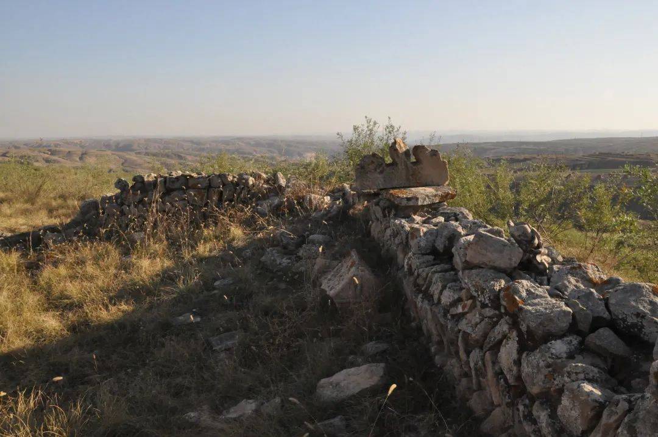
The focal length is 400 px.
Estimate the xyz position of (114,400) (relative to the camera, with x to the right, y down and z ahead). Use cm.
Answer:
(-194, 164, 359)

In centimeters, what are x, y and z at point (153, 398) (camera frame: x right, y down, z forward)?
(-167, 171, 378)

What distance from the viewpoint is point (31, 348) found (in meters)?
4.63

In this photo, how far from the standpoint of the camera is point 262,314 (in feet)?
16.3

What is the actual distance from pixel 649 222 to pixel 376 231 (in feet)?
16.2

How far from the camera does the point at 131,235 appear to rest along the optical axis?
816 centimetres

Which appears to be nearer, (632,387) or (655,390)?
(655,390)

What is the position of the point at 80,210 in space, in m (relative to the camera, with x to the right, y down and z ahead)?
(-5.84, -0.19, 9.33)

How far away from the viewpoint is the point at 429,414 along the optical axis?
2883 mm

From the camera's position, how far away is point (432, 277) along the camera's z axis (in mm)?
3697

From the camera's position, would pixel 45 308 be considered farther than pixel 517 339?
Yes

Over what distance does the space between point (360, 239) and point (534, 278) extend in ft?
10.5

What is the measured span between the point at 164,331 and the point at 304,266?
2051 mm

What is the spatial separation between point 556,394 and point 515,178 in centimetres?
858

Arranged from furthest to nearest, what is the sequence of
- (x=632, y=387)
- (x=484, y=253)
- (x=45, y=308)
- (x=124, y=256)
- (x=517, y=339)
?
1. (x=124, y=256)
2. (x=45, y=308)
3. (x=484, y=253)
4. (x=517, y=339)
5. (x=632, y=387)

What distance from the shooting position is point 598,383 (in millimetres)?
2008

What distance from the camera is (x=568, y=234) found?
911 centimetres

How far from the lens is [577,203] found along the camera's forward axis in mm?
7719

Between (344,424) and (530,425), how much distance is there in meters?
1.36

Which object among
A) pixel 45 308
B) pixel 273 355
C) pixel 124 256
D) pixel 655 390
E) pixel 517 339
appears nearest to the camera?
pixel 655 390

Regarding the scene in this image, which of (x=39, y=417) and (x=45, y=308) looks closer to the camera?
(x=39, y=417)

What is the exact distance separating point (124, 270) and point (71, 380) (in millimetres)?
2726

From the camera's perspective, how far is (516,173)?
31.6 ft
